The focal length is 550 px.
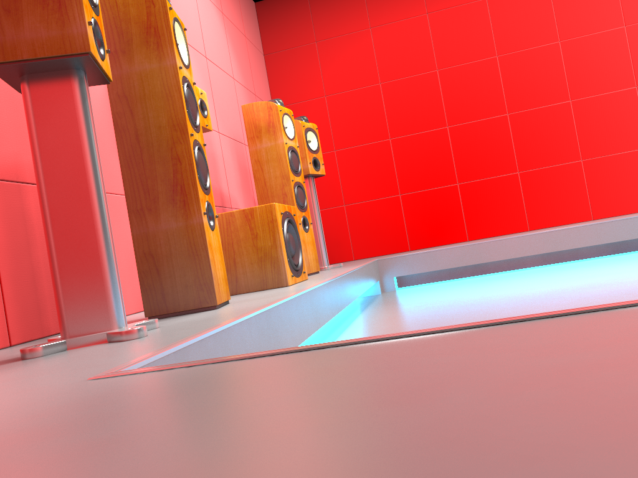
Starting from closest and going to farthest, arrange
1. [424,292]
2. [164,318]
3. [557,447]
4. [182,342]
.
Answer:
1. [557,447]
2. [182,342]
3. [164,318]
4. [424,292]

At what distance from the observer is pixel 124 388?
641 mm

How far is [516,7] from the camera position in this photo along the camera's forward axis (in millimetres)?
4620

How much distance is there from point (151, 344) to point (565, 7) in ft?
15.4

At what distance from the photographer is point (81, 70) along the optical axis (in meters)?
1.30

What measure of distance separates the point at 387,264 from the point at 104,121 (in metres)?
2.35

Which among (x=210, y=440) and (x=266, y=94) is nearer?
(x=210, y=440)

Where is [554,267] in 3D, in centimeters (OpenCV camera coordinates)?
(160, 19, 375)

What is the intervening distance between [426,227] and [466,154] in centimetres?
71

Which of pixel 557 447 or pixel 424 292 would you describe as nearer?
pixel 557 447

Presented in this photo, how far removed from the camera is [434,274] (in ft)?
13.8

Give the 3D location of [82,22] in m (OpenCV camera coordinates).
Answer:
(-0.52, -0.48, 1.23)

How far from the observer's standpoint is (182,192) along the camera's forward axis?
1.70 m

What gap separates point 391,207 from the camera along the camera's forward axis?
15.9ft

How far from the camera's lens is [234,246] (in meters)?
2.38

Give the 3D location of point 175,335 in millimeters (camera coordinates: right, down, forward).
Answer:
(-293, 198, 1127)

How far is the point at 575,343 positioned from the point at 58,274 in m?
1.13

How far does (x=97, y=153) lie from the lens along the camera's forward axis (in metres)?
1.30

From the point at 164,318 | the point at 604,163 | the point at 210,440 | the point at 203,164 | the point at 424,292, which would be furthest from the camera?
the point at 604,163

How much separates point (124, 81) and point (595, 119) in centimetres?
402

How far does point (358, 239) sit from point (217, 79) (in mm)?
1907

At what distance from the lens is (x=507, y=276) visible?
3677 millimetres
